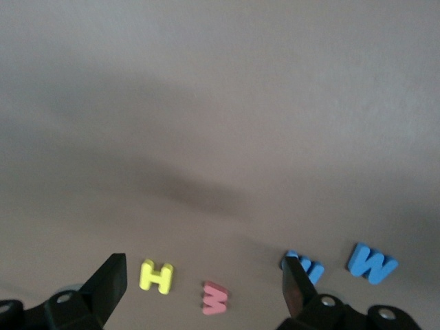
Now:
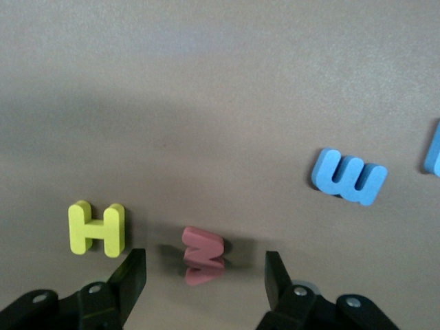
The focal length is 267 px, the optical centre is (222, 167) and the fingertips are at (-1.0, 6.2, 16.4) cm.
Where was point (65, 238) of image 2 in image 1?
[136, 279]
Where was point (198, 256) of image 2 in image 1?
[211, 299]
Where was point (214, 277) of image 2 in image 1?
[220, 312]
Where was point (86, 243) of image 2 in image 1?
[149, 284]
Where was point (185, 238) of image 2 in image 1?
[205, 288]
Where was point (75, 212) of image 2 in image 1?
[145, 267]
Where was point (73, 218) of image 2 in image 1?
[143, 269]
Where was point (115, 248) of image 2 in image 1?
[165, 289]
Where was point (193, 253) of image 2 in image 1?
[209, 297]
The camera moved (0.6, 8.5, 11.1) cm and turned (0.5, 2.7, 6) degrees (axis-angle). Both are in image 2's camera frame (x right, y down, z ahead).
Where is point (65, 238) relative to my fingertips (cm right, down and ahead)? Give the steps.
Same point in image 1: (136, 279)
Lens distortion: small
With the camera's turn undone = (136, 279) rotated by (-0.5, -2.7, -6) degrees = (134, 293)
Shift in x = 134 − 65 = 69 px
Pixels from centre = 134 − 222 = -88 px
Depth = (focal length × move right − pixels from centre × move ahead) / shift = (267 × 0.6 − (-88) × 11.1) / 69 = (160.2 − (-976.8)) / 69 = 1137 / 69 = 16.5 cm
Right of the camera = (x − centre x) × depth / focal length = (65 − 222) × 16.5 / 267 = -9.7 cm
Down from the camera = (y − centre y) × depth / focal length = (238 − 167) × 16.5 / 267 = 4.4 cm
From the fingertips = (right, down, depth) − fingertips = (-9.7, 4.4, 16.5) − (-1.0, 6.2, 16.4) = (-8.7, -1.8, 0.1) cm
Between the fingers? no
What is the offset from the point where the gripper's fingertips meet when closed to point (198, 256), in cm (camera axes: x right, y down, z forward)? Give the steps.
Same point in image 1: (211, 299)
Lens distortion: small
With the camera's turn undone = (211, 299) rotated by (-0.5, -2.7, -6) degrees = (212, 303)
Shift in y = 303 − 256 = 47 px
Pixels from centre = 303 − 167 = 136 px
Depth = (focal length × move down − pixels from centre × move ahead) / shift = (267 × 8.5 − 136 × 11.1) / 47 = (2269.5 − 1509.6) / 47 = 759.9 / 47 = 16.2 cm
Right of the camera = (x − centre x) × depth / focal length = (198 − 222) × 16.2 / 267 = -1.5 cm
Down from the camera = (y − centre y) × depth / focal length = (256 − 167) × 16.2 / 267 = 5.4 cm
From the fingertips = (right, down, depth) − fingertips = (-1.5, 5.4, 16.2) − (-1.0, 6.2, 16.4) = (-0.5, -0.8, -0.2) cm
Between the fingers? yes
